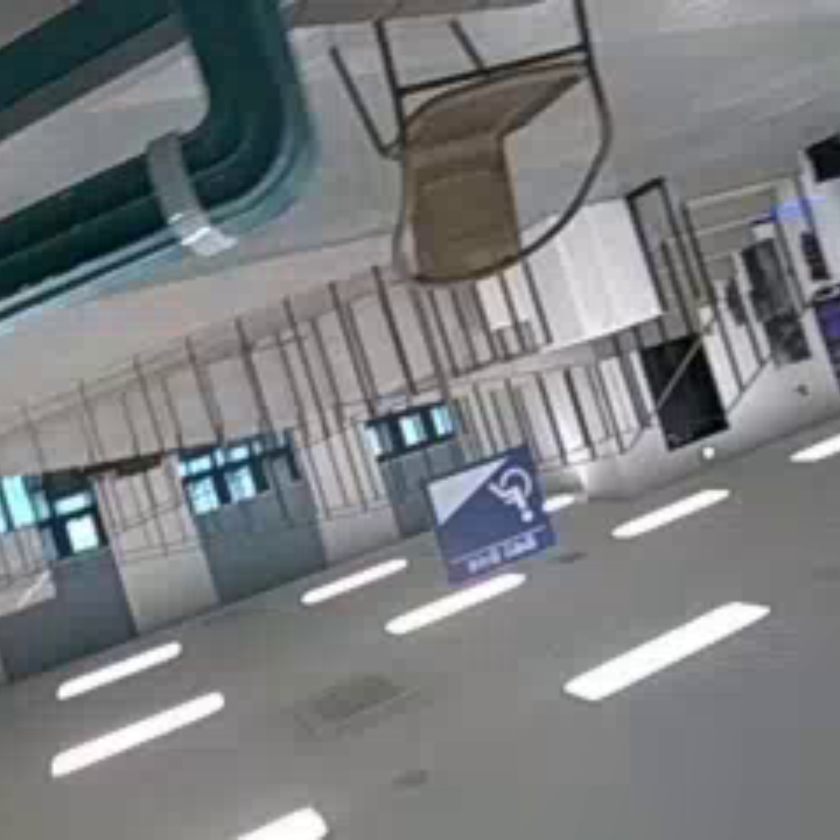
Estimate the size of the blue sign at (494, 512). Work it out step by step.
Actual span ≈ 55.5 cm
Edge pixels: (438, 533), (540, 496)
Span in the image = √((540 - 438)² + (533 - 496)²) = 109 px
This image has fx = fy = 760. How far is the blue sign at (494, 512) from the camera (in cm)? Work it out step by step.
Depth = focal length × actual span / span in the image = 760 × 55.5 / 109 = 387.0 cm
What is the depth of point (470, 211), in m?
2.090
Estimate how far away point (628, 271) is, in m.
5.086
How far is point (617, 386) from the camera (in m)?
6.423
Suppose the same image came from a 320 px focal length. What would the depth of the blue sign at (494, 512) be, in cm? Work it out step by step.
Depth = focal length × actual span / span in the image = 320 × 55.5 / 109 = 162.9 cm
